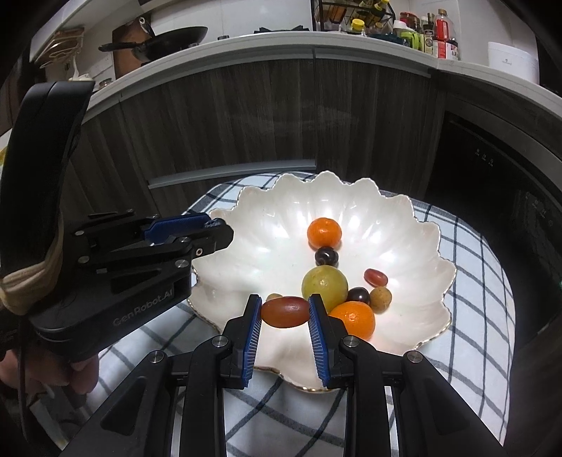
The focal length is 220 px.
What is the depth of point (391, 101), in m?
0.46
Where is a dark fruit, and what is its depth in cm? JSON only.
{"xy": [325, 256], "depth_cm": 25.0}
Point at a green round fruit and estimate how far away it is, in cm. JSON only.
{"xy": [325, 280], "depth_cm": 19.6}
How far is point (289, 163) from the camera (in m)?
0.62
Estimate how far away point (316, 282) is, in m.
0.20
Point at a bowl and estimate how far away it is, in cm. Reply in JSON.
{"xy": [268, 257], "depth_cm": 28.2}
